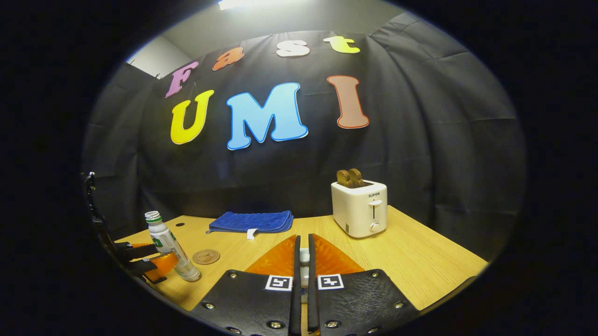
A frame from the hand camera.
does point (271, 101) exceed 100cm in distance from the camera

Nope.

Check whether the distance from the camera to point (279, 211) is below 93cm.

Yep.

What's the depth of point (209, 173) in this frame? In centimetres, please. Tell me briefly.

The camera is 58.1cm from point (209, 173).

What's the camera's distance to point (345, 143)? In centimetres, please. Tell me briefly.

The depth is 52.7cm.

please estimate depth for point (206, 77)
In centimetres, please. Tell me briefly.

It's 54.8cm away.

Report the depth value at point (366, 136). In centimetres, please. Tell me briefly.

Looks like 51.7cm.

